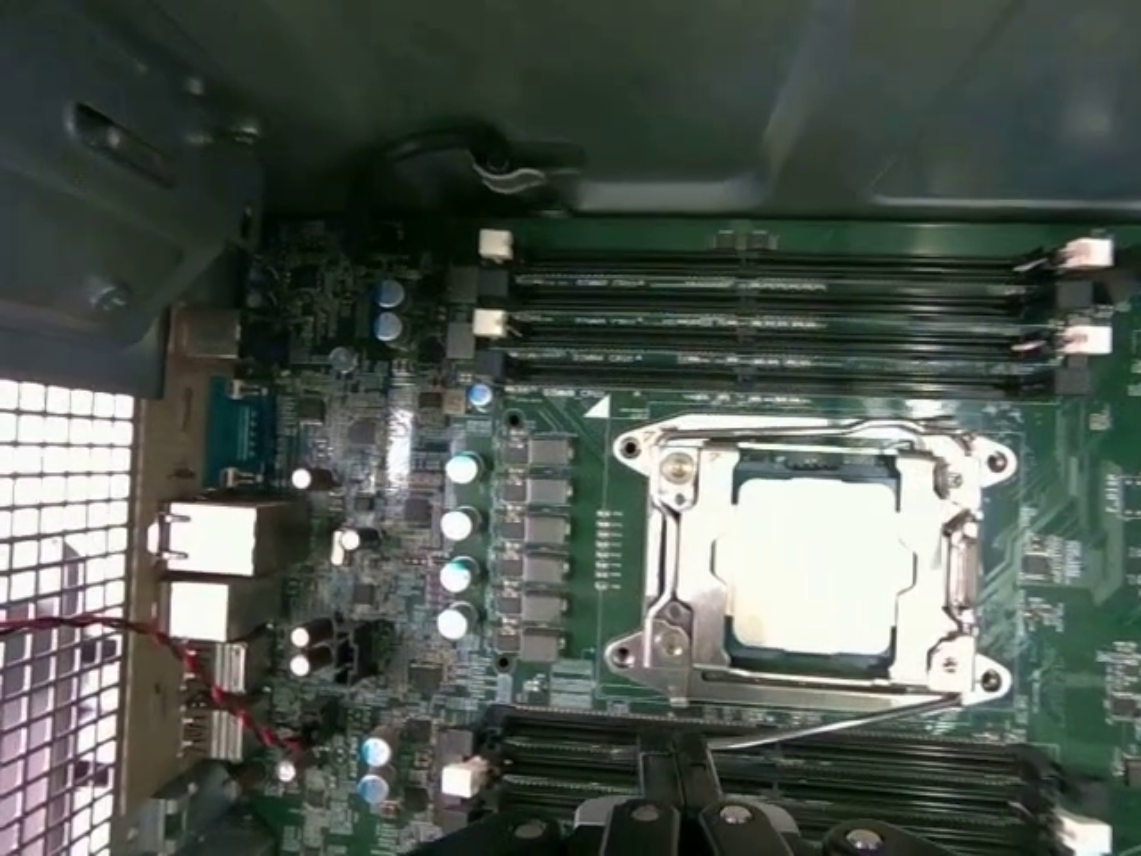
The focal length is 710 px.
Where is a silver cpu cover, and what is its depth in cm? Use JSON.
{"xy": [813, 543], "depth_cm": 18.2}
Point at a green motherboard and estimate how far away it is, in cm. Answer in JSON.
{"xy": [375, 405], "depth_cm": 19.3}
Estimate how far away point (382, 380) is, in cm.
19.4
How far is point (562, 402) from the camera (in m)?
0.191
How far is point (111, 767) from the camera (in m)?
0.175
